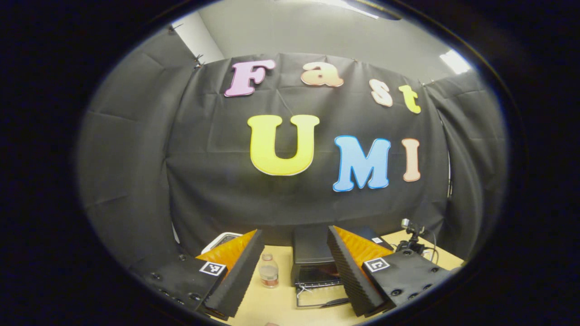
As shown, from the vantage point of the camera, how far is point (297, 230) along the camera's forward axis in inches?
22.53

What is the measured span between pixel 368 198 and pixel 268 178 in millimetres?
546

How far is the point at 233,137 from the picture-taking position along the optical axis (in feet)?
2.209

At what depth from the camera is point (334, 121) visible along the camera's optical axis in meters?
0.699

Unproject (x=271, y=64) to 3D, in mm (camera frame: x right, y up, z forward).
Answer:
(-125, 732, 695)

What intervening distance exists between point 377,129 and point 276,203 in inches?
28.84

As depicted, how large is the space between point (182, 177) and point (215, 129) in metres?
0.351

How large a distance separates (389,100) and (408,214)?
35.79 inches

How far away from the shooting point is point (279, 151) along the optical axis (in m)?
0.690

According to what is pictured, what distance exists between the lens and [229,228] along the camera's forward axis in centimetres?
67.3

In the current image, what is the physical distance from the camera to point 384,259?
0.059m

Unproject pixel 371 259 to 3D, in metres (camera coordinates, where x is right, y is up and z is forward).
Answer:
(0.056, -0.073, 0.069)

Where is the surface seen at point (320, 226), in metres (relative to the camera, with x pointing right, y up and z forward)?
(0.155, -0.351, 0.688)

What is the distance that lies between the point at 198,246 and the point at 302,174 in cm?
85.1

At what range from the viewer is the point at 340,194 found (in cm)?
69.8

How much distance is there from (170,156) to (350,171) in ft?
3.247

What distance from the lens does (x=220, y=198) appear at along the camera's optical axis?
658 millimetres

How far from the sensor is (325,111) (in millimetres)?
699
